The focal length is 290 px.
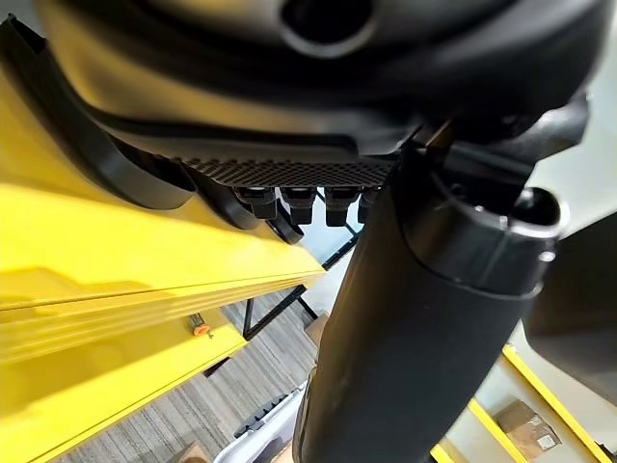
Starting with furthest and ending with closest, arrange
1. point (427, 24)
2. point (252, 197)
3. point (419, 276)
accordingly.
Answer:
point (252, 197) → point (419, 276) → point (427, 24)

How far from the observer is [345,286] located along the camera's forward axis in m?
0.083

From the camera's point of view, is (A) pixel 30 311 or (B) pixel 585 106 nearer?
(B) pixel 585 106

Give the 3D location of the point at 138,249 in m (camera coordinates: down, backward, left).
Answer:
(0.005, -0.268, 0.170)

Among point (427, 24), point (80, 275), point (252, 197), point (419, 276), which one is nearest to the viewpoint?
point (427, 24)

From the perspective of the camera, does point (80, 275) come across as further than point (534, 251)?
Yes

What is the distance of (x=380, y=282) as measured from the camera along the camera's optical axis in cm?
7.0

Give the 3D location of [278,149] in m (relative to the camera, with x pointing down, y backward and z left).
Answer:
(-0.020, -0.062, 0.009)

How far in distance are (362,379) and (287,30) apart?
8.1cm

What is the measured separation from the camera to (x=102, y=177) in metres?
0.297

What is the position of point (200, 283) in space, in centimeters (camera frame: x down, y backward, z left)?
(4.2, -30.9, 13.0)

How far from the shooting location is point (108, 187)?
0.299 meters

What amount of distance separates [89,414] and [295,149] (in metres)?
0.646

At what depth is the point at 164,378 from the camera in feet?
2.169

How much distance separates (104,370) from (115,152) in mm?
483

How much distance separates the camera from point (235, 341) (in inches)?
37.55

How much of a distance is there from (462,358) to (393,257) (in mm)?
35

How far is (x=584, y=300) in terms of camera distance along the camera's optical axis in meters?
0.118

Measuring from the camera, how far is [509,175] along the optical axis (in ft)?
0.191

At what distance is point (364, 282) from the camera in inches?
2.91

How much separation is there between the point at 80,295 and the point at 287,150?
19.2 cm

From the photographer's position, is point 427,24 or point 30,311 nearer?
point 427,24
